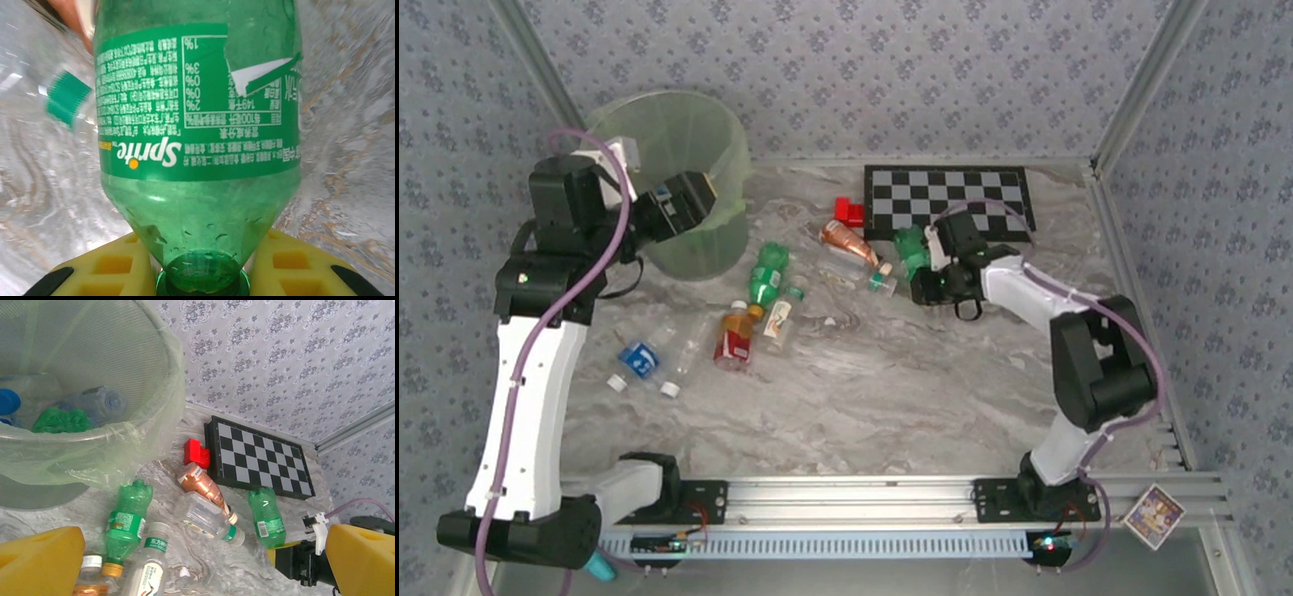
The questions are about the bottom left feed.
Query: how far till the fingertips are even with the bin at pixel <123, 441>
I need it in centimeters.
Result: 12.0 centimeters
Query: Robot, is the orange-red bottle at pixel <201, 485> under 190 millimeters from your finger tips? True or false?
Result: false
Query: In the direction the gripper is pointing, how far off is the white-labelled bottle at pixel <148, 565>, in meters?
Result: 0.193 meters
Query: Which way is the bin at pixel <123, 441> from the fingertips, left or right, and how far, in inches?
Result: 2.7 inches to the left
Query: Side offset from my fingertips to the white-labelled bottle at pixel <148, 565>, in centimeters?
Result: 8.6 centimeters to the left
